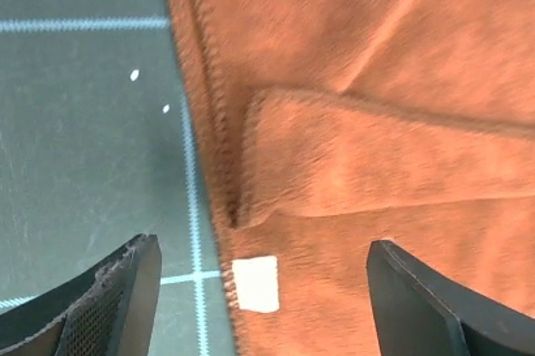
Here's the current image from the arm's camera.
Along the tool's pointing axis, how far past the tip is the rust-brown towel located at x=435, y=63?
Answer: about 11.3 centimeters
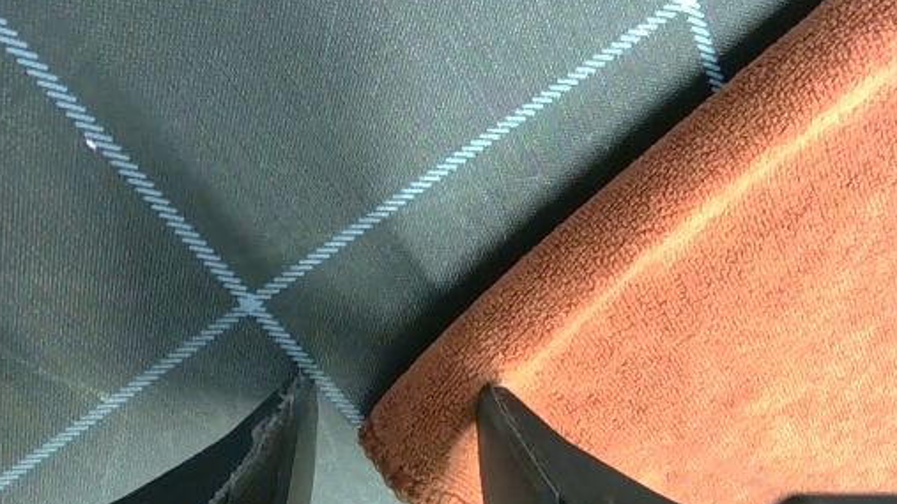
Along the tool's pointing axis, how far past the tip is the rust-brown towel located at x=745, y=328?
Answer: about 2.2 centimeters
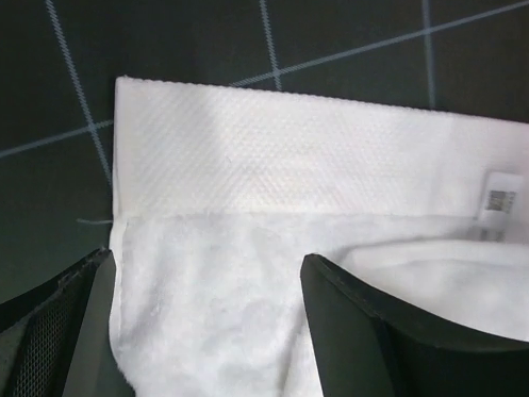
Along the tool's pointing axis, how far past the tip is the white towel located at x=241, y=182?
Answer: about 9.4 centimeters
